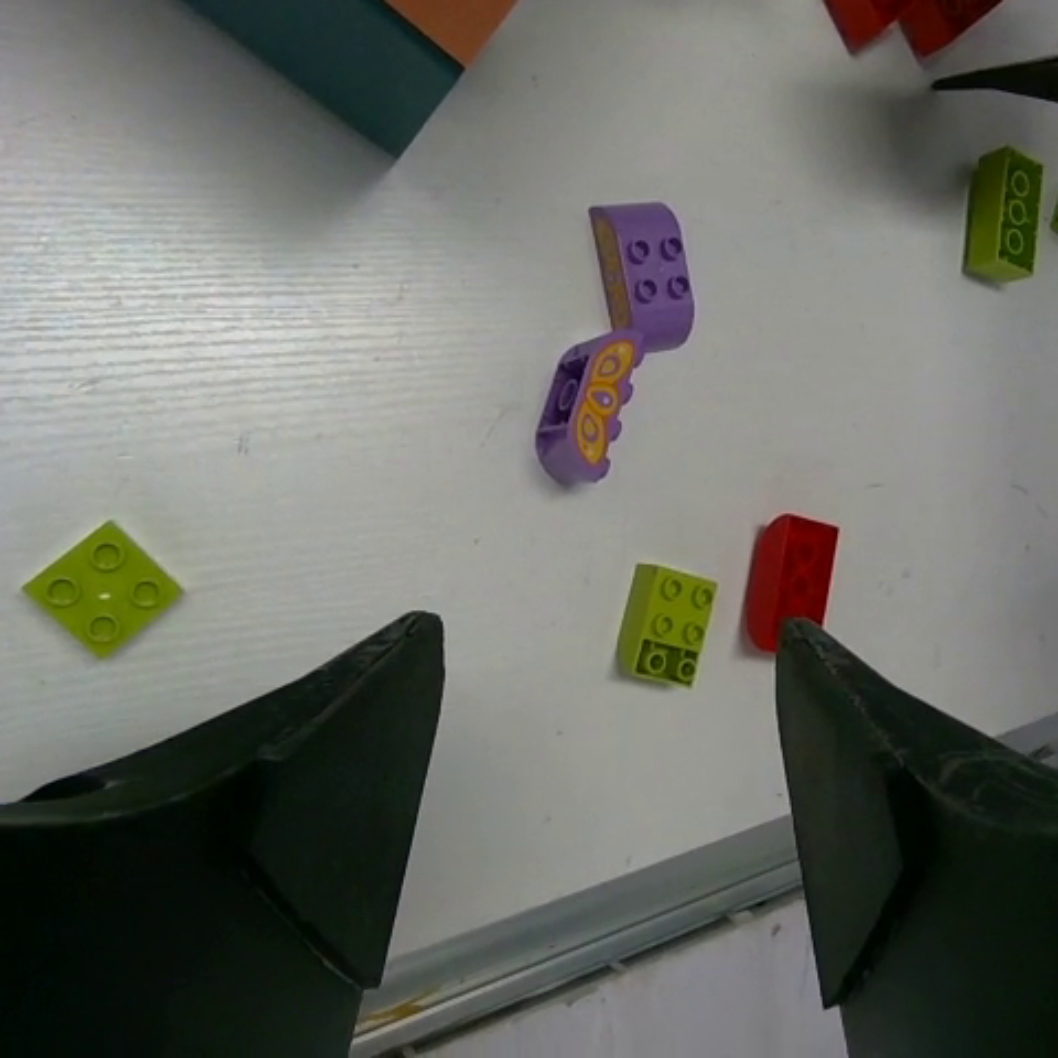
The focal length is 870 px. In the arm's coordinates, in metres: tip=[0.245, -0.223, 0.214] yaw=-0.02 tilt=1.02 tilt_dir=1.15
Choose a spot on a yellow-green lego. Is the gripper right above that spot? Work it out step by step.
Yellow-green lego: at (102, 589)
Going straight down, the gripper lands at: (338, 589)
Offset right in the image ≈ -0.076 m
Offset up in the image ≈ 0.002 m
Image right, in the arm's axes = (cos(yaw), sin(yaw)) = (cos(-0.02), sin(-0.02)) = (1.000, -0.020)
Image up, in the arm's axes = (-sin(yaw), cos(yaw)) = (0.020, 1.000)
Move = offset right × image right + offset up × image up = -0.076 × (1.000, -0.020) + 0.002 × (0.020, 1.000) = (-0.076, 0.004) m
Goal = tip + move = (0.245, -0.223) + (-0.076, 0.004) = (0.169, -0.219) m
Distance to move = √((-0.076)² + 0.004²) = 0.076 m
Lined up (within 0.02 m)? 0.076 ≥ 0.02, so no
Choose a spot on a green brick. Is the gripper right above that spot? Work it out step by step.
Green brick: at (1008, 186)
Going straight down, the gripper lands at: (338, 589)
Offset right in the image ≈ 0.340 m
Offset up in the image ≈ 0.211 m
Image right, in the arm's axes = (cos(yaw), sin(yaw)) = (cos(-0.02), sin(-0.02)) = (1.000, -0.020)
Image up, in the arm's axes = (-sin(yaw), cos(yaw)) = (0.020, 1.000)
Move = offset right × image right + offset up × image up = 0.340 × (1.000, -0.020) + 0.211 × (0.020, 1.000) = (0.344, 0.204) m
Goal = tip + move = (0.245, -0.223) + (0.344, 0.204) = (0.589, -0.019) m
Distance to move = √(0.344² + 0.204²) = 0.400 m
Lined up (within 0.02 m)? 0.400 ≥ 0.02, so no
